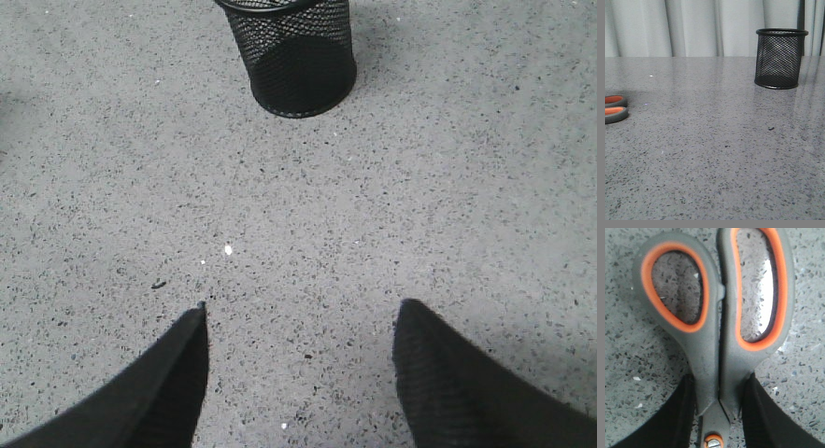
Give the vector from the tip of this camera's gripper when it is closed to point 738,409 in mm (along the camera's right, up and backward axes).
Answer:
(10, -9, -1)

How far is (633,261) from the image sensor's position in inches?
4.59

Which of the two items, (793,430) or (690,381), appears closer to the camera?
(793,430)

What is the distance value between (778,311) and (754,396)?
0.158 ft

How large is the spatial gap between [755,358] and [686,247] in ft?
0.21

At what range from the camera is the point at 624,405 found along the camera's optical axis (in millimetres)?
131

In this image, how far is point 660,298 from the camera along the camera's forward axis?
119mm

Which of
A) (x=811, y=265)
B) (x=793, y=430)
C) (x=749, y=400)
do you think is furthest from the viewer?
(x=811, y=265)

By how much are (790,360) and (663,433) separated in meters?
0.08

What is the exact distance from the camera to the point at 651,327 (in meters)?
0.12

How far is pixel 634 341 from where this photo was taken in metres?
0.12

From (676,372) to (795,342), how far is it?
2.68 inches

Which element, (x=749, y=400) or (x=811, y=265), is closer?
(x=749, y=400)

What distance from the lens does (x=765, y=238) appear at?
11.4cm

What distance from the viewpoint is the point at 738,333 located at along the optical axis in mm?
114

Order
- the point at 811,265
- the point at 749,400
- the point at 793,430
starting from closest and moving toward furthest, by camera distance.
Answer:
the point at 793,430 → the point at 749,400 → the point at 811,265

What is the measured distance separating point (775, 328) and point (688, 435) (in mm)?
66

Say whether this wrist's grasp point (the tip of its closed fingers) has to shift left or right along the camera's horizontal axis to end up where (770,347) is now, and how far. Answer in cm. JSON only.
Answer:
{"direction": "right", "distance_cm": 2.6}

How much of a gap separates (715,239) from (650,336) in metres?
0.06

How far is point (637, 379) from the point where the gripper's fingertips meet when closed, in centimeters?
4.7

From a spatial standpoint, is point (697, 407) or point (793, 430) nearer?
point (793, 430)

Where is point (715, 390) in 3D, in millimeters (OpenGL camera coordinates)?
(0, -26, -115)

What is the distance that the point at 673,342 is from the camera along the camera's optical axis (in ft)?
0.41

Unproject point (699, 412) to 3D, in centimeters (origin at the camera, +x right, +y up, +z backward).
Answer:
(-0.8, -3.8, -11.8)

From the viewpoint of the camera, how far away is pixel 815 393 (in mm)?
129

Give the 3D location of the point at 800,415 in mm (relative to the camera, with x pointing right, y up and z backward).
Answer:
(49, -45, -132)
